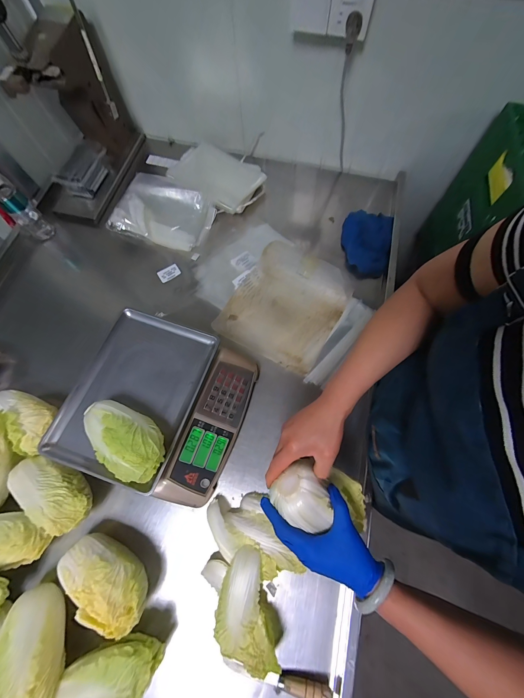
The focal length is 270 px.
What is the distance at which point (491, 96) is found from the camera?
1.931 ft

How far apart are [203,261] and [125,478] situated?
1.835ft

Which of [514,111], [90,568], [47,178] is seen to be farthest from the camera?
[47,178]

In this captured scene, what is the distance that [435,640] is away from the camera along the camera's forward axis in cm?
28.0

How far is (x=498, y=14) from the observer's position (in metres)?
0.452

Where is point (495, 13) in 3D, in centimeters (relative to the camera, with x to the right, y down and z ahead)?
(39.1, -55.8, 45.2)

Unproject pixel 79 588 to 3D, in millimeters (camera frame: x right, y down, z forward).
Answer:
(-286, 379, 425)

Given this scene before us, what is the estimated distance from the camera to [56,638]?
0.429 meters

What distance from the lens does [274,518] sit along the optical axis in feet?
1.151

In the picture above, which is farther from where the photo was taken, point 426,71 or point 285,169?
point 285,169

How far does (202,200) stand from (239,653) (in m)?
0.980

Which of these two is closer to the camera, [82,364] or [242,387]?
[242,387]

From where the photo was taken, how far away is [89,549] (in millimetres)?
463

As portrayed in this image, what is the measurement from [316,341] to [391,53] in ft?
1.946

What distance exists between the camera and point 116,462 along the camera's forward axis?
0.431 metres

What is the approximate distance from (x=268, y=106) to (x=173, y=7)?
24.5 cm

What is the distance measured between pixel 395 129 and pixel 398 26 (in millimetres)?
217

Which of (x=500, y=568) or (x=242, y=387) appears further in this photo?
(x=242, y=387)

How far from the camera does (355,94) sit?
627mm

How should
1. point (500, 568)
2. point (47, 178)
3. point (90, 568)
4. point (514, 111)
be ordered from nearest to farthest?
point (500, 568) → point (90, 568) → point (514, 111) → point (47, 178)

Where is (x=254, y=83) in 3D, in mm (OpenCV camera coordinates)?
(-15, -621, 653)

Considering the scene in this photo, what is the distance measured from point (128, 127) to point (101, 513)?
1.031 metres

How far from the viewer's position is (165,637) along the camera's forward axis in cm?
46.4
